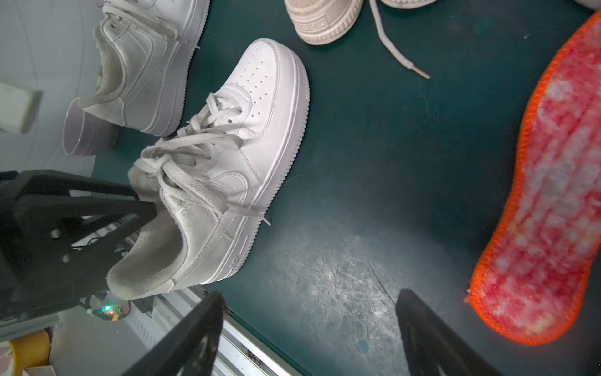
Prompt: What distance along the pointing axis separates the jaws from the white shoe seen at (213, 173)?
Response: 5.1 inches

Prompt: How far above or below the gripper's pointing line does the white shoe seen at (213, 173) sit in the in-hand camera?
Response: 0.2 inches up

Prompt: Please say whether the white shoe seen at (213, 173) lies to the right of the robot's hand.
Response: no

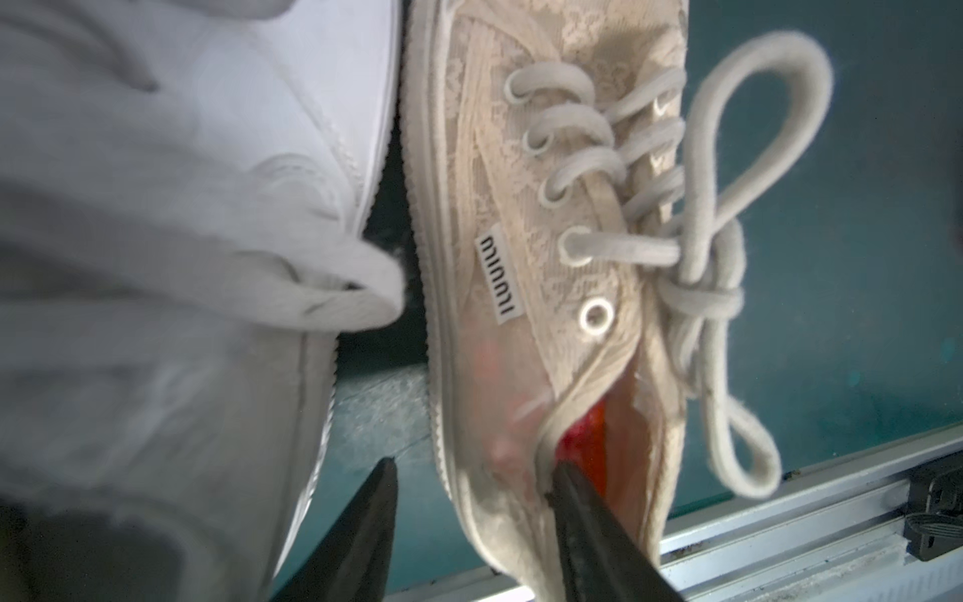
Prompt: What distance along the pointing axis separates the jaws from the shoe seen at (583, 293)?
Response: 0.5 inches

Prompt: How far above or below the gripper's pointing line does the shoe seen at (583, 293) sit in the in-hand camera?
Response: 2.0 inches up

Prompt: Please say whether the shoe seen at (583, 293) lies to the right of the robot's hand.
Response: yes

